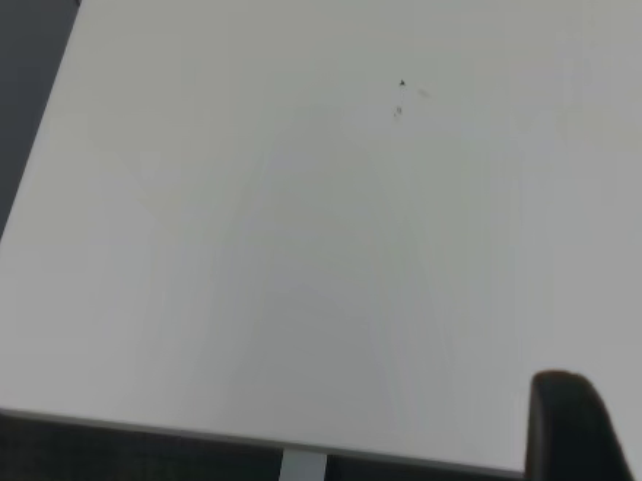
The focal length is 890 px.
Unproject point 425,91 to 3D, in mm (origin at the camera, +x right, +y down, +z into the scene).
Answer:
(67, -96, 568)

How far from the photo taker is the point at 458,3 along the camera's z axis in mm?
595

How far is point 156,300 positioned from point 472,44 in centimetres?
26.0

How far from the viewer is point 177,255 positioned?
530 millimetres

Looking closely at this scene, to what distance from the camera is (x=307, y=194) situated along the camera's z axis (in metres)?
0.541

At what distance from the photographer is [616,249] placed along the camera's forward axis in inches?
20.09

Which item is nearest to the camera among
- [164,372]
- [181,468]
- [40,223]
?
[164,372]

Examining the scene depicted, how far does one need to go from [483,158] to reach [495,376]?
0.457ft

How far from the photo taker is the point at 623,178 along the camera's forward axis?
530 millimetres

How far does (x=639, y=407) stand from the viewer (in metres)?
0.470

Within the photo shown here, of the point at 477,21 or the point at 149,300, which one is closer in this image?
the point at 149,300

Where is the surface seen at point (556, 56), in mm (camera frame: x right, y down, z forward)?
(153, -120, 571)

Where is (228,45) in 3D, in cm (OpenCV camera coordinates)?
(-6.1, -12.8, 59.3)

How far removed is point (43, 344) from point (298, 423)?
0.495 ft

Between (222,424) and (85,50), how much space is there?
0.892 ft

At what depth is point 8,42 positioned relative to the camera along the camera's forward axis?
3.365 feet

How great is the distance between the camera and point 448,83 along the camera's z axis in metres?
0.568

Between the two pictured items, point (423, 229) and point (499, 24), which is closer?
point (423, 229)

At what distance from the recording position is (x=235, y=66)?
0.586m

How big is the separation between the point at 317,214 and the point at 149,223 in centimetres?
10.0

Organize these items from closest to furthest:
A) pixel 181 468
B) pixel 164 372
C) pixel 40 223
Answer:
1. pixel 164 372
2. pixel 40 223
3. pixel 181 468

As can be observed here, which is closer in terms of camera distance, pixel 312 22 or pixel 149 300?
pixel 149 300

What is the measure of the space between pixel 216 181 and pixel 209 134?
0.113ft
